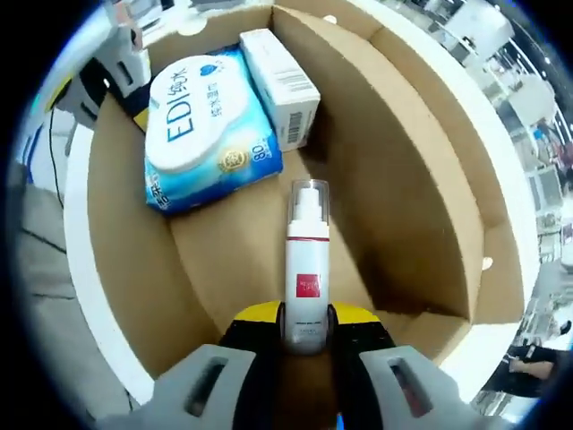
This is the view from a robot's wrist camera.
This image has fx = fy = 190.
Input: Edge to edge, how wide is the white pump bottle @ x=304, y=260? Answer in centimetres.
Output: 2.3
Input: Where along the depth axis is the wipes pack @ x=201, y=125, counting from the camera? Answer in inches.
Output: 3.4
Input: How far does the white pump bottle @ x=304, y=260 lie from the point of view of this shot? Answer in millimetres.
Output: 96
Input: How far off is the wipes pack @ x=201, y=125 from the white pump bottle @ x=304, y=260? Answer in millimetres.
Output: 94
